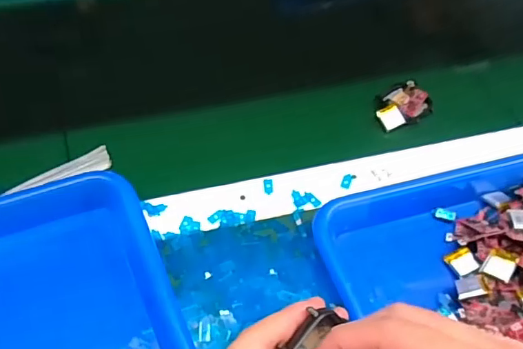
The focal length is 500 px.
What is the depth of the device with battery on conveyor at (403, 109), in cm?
47.5
